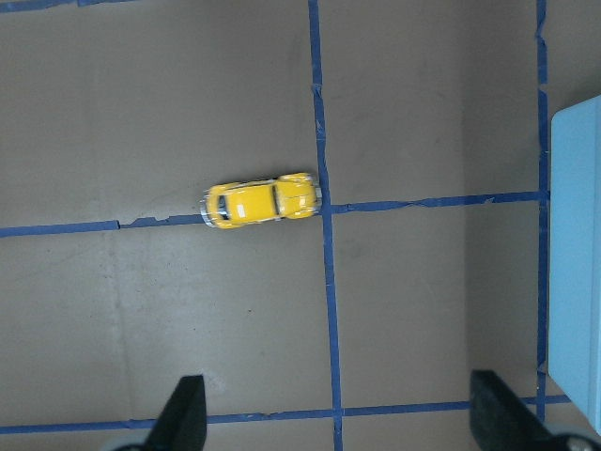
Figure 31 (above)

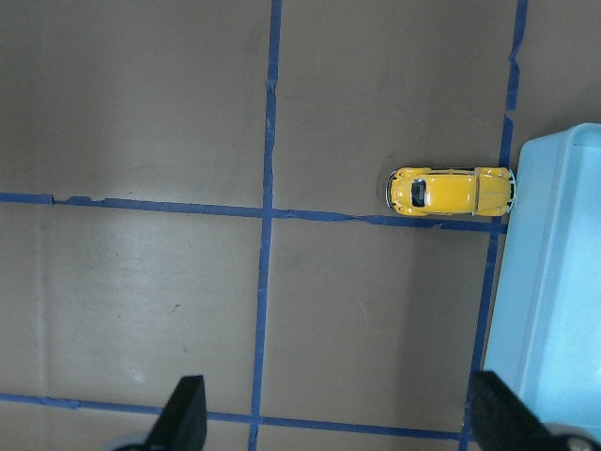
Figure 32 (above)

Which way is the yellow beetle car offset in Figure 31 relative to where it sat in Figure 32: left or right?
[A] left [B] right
A
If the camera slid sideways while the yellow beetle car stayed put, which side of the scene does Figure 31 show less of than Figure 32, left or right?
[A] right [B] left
B
